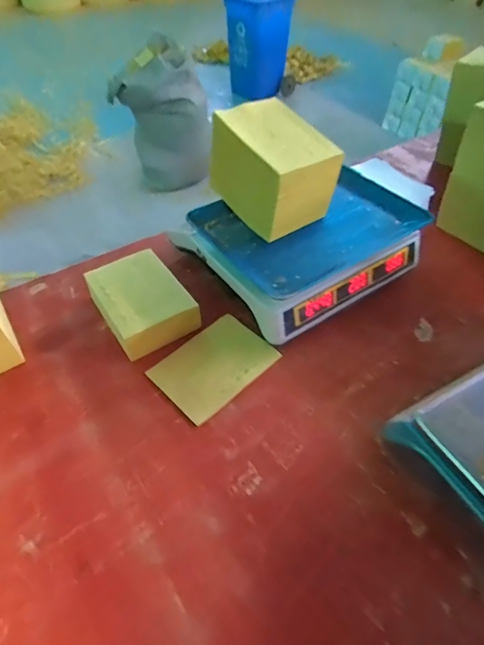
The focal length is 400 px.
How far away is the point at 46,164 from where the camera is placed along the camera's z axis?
2411 millimetres

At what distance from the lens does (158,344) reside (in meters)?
0.570

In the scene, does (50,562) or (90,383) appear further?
(90,383)

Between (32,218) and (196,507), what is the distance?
2.249 m

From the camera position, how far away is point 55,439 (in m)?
0.496

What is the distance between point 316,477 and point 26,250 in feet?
7.414

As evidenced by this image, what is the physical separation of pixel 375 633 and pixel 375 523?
97 millimetres

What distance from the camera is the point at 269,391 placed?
539 millimetres

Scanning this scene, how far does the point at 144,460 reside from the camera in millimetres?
479

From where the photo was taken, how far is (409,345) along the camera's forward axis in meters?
0.596

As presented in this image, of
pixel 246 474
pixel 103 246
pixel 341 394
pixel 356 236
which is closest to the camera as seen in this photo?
pixel 246 474

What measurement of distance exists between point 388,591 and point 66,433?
1.320 ft

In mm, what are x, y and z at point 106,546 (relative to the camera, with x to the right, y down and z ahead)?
(-141, 234, 416)

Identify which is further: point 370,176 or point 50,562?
point 370,176

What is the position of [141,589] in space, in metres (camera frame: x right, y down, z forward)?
(-0.099, 0.263, 0.392)

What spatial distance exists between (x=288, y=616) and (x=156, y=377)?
1.023 ft

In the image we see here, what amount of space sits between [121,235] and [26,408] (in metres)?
1.952

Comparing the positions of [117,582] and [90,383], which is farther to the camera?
[90,383]

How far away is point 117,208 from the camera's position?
2.340 metres

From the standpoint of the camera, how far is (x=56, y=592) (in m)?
0.390

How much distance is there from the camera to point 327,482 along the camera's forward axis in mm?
461

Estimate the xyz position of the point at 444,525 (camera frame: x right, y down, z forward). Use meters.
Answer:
(0.212, 0.213, 0.418)

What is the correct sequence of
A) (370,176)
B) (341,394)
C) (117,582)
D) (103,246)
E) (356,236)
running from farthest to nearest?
(103,246), (370,176), (356,236), (341,394), (117,582)
